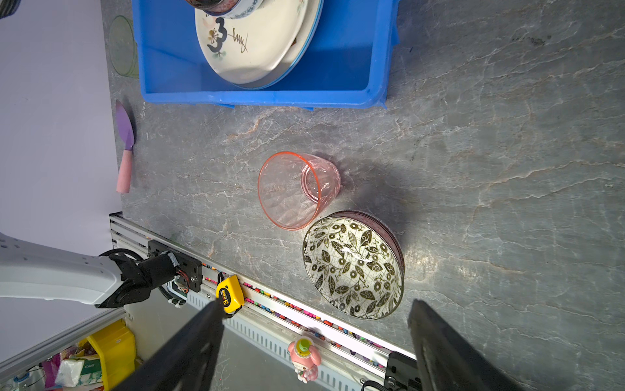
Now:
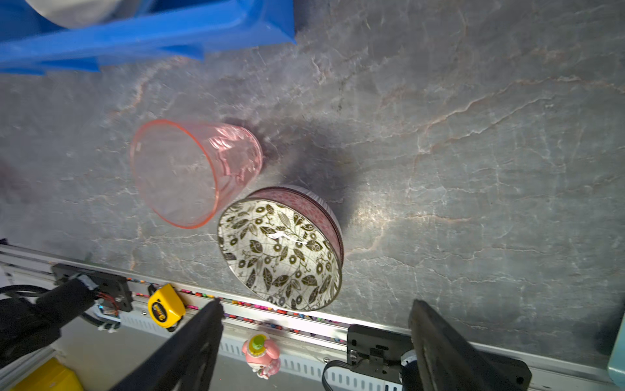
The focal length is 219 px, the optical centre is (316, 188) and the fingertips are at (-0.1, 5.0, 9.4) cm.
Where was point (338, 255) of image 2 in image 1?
[402, 274]
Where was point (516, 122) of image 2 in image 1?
[575, 194]
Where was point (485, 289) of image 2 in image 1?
[537, 346]
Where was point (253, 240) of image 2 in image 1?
[324, 251]
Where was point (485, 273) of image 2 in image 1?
[537, 329]
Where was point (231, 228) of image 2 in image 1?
[314, 237]
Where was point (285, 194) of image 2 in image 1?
[365, 218]
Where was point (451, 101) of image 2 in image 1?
[513, 167]
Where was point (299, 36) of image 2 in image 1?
[388, 103]
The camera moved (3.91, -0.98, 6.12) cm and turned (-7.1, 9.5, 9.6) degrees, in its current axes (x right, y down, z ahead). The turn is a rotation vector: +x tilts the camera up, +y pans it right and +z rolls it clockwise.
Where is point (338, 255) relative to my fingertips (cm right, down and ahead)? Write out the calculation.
In image 1: (402, 274)
Lens distortion: small
With the camera's turn undone = (402, 274) rotated by (7.1, -9.5, -9.6) degrees = (370, 229)
Parallax in x = 370 - 338 = 32 px
Pixels from centre = 370 - 316 = 54 px
Depth = (focal length * move right - pixels from centre * move ahead) / parallax = (219 * 3.91 - 54 * 6.12) / 32 = (856.29 - 330.48) / 32 = 525.81 / 32 = 16.4 cm
Right of the camera ≈ 1.7 cm
Down from the camera ≈ 4.7 cm
From the fingertips = (right, down, depth) - fingertips = (1.7, 4.7, 16.4) - (-0.1, 5.0, 9.4) = (1.8, -0.3, 7.0) cm
Between the fingers? no
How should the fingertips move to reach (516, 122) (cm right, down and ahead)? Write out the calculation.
In image 1: (575, 194)
Lens distortion: small
With the camera's turn undone = (575, 194) rotated by (7.1, -9.5, -9.6) degrees = (500, 133)
Parallax in x = 500 - 516 = -16 px
Pixels from centre = 500 - 316 = 184 px
Depth = (focal length * move right - pixels from centre * move ahead) / parallax = (219 * 3.91 - 184 * 6.12) / (-16) = (856.29 - 1126.08) / (-16) = -269.79 / (-16) = 16.9 cm
Right of the camera ≈ 15.4 cm
Down from the camera ≈ -4.7 cm
From the fingertips = (right, down, depth) - fingertips = (15.4, -4.7, 16.9) - (-0.1, 5.0, 9.4) = (15.5, -9.7, 7.5) cm
Between the fingers? no
